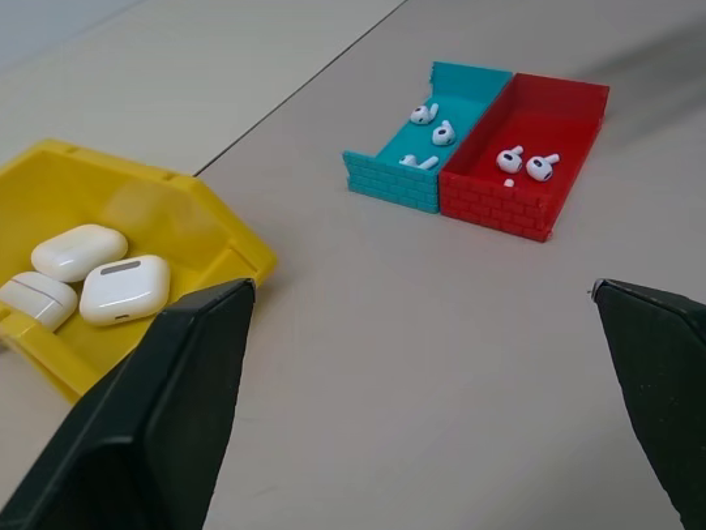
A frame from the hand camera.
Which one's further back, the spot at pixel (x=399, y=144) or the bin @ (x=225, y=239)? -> The spot at pixel (x=399, y=144) is further.
